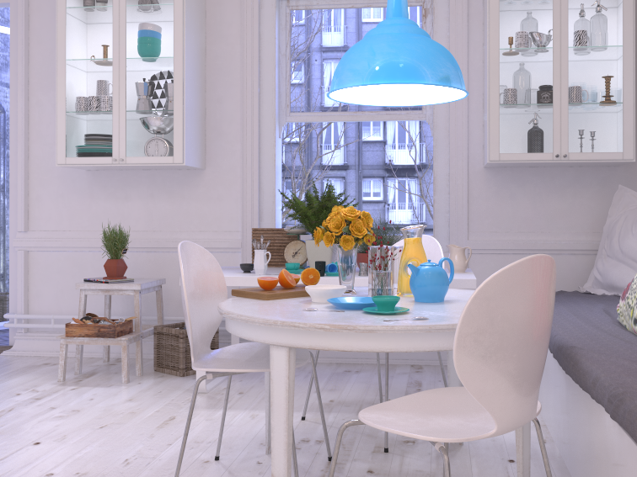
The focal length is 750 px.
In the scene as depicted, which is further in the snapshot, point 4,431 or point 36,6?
point 36,6

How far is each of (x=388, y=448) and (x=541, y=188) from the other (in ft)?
7.41

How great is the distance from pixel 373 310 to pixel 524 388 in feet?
2.33

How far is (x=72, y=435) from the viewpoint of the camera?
3251 mm

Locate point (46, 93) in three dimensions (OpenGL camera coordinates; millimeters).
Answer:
(-1822, 975, -5084)

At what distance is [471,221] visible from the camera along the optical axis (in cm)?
464

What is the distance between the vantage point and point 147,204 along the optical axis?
196 inches

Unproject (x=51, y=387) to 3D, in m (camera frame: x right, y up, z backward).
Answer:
(-1.44, -0.80, -4.15)

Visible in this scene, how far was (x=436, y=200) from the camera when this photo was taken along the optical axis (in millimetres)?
4712

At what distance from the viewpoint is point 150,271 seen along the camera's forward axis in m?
5.00

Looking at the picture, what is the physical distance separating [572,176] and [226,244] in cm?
223

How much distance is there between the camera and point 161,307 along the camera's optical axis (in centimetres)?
475

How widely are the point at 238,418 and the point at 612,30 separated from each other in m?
2.91

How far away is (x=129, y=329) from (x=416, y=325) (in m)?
2.69

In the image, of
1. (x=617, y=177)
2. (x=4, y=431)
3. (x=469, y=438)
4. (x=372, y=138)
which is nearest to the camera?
(x=469, y=438)

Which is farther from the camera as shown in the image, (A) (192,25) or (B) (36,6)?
(B) (36,6)

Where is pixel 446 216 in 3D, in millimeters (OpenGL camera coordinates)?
(810, 139, -4706)

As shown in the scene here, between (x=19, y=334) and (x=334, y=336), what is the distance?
3692 mm

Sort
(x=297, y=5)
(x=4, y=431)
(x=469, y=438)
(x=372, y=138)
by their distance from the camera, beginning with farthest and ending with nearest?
1. (x=372, y=138)
2. (x=297, y=5)
3. (x=4, y=431)
4. (x=469, y=438)

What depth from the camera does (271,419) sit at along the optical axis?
2.23 metres

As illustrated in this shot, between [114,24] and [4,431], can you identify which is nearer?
[4,431]

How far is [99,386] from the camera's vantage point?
4.16m

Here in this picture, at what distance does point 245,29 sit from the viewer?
484cm
